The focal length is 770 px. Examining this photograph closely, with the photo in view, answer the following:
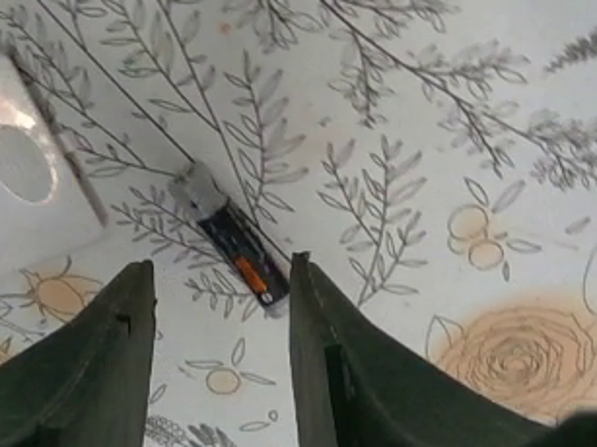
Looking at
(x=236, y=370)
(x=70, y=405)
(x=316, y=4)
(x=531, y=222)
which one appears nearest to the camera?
(x=70, y=405)

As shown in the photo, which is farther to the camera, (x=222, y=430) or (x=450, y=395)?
(x=222, y=430)

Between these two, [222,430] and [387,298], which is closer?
[387,298]

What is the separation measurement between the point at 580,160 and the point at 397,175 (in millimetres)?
40

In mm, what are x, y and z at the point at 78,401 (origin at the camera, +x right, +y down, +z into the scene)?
(-23, 19, 79)

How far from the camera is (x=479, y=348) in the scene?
0.668 feet

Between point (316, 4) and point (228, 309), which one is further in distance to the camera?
point (228, 309)

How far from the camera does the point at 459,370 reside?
207mm

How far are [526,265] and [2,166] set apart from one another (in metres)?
0.125

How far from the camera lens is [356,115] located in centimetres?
16.6

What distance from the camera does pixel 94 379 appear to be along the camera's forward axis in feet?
0.282

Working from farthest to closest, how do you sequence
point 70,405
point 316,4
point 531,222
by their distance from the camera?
point 531,222 > point 316,4 > point 70,405

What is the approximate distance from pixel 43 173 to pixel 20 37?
0.031 metres

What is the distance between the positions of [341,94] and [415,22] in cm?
2.1

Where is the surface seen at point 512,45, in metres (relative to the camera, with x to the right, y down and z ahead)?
(0.044, -0.037, 0.159)

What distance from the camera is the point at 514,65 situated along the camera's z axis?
0.528ft

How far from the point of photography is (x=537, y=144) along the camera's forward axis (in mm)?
172

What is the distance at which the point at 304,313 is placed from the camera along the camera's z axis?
12.0 cm

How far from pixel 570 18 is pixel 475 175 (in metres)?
0.039

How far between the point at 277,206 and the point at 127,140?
0.123 feet

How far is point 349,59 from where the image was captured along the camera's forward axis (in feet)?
0.521

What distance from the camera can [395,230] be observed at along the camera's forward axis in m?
0.182

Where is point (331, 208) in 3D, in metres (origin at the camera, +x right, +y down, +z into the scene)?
(0.007, -0.004, 0.178)
